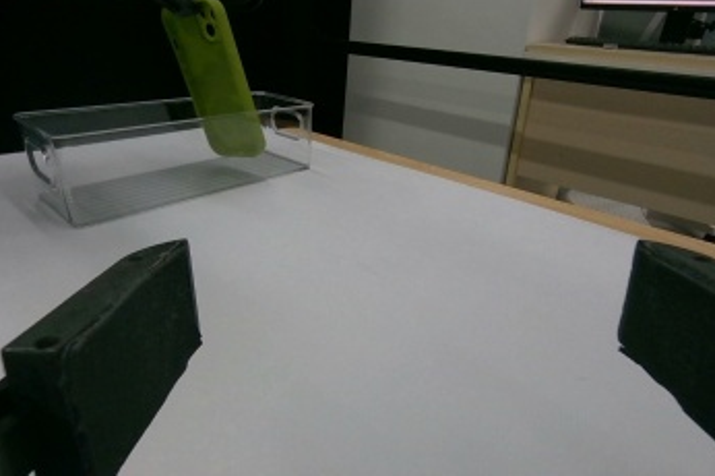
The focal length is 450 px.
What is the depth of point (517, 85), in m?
1.431
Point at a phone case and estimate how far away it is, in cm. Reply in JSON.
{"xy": [199, 32], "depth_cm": 42.5}
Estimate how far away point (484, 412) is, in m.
0.206
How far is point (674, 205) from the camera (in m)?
1.267
